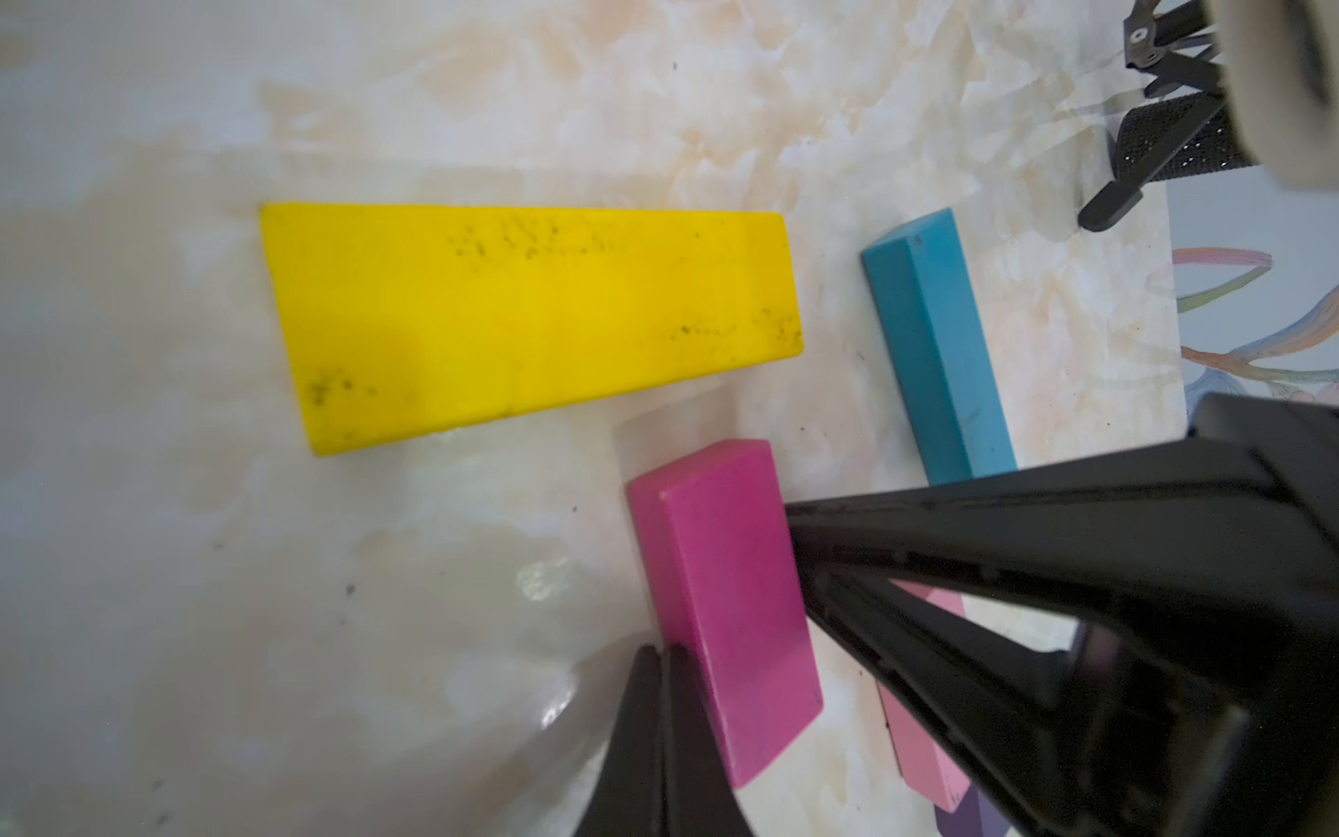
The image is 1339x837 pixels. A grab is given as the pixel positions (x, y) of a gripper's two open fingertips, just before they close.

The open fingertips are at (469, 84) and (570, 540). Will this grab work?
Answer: Yes

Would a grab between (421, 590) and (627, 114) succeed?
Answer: Yes

